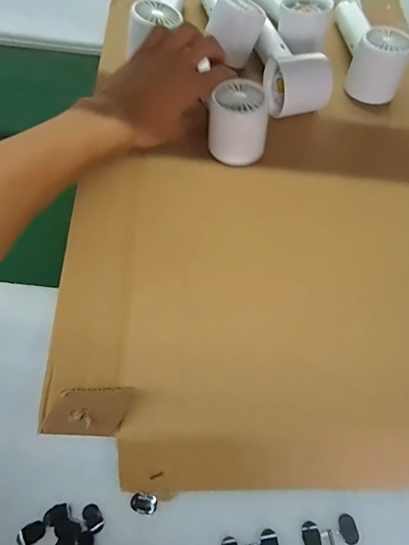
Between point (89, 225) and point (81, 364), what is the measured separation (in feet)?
0.391

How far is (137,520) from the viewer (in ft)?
0.971

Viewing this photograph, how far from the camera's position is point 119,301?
327 millimetres

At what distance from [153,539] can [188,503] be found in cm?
3.4

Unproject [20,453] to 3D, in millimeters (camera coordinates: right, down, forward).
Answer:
(-143, 142, 310)

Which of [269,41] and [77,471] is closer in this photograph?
[77,471]

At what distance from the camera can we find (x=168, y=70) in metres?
0.361

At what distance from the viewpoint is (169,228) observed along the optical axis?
1.245ft

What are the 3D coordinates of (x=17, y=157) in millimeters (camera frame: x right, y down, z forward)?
(-126, -77, 267)

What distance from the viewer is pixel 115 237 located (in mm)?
349

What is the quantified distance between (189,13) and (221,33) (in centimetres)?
11.7

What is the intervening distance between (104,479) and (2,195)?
222 millimetres

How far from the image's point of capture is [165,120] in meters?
0.372

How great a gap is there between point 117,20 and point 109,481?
1.583 feet

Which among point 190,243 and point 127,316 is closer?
point 127,316

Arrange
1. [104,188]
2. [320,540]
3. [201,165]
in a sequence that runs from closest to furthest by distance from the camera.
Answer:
[320,540] < [104,188] < [201,165]

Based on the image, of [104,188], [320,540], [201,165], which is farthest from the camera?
[201,165]

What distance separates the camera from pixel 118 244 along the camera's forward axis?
0.349m

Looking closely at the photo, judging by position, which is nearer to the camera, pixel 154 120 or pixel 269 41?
pixel 154 120

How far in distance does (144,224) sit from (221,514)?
0.247 meters

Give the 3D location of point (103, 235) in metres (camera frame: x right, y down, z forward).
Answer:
(-0.088, -0.032, 0.345)

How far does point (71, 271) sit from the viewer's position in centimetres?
31.8

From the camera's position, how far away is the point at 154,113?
0.365m
